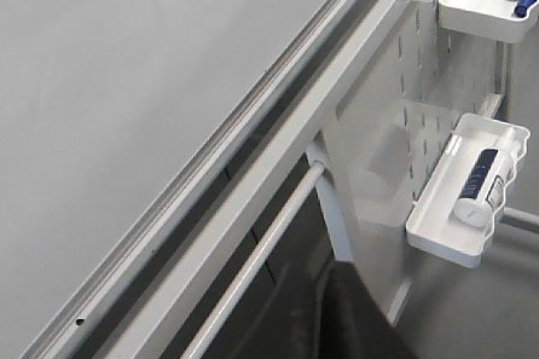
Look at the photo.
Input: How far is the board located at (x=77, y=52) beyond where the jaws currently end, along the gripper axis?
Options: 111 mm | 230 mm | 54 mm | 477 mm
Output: 111 mm
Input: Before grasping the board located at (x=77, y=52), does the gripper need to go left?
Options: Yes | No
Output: Yes
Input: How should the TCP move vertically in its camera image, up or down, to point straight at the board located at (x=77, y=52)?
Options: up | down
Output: up
